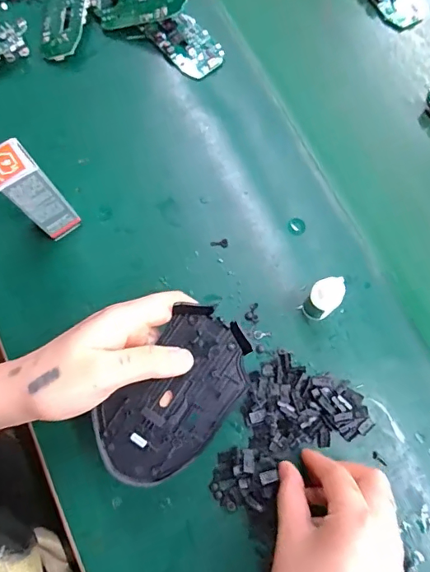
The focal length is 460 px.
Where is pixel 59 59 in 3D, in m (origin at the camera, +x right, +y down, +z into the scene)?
(-0.144, -0.211, 0.436)

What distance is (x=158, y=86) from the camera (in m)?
0.424

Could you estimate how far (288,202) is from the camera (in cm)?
39.0

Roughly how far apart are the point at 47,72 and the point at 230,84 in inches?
6.81

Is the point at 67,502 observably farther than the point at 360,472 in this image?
Yes

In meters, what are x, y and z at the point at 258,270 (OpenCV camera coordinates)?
(0.035, -0.013, 0.373)

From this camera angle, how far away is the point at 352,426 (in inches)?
13.15

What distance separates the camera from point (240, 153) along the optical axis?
1.324ft

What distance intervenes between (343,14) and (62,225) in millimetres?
351

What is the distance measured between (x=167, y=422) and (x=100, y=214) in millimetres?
192

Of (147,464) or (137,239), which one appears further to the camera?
(137,239)

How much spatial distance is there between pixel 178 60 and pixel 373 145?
0.197m

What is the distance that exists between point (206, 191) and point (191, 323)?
13.9cm

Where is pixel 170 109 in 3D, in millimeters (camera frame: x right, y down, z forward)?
(-39, -157, 414)

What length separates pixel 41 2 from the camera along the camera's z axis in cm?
45.2

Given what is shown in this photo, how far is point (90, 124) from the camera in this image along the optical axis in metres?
0.420

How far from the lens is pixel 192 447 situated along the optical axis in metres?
0.288

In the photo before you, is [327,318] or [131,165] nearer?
[327,318]

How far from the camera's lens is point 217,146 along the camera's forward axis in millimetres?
406

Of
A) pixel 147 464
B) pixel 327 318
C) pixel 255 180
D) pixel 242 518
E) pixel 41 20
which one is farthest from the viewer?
pixel 41 20

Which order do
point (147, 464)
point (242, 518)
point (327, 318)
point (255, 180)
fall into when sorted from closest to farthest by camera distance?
point (147, 464) → point (242, 518) → point (327, 318) → point (255, 180)

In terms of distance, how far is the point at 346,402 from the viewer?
337mm

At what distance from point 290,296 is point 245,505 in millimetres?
158
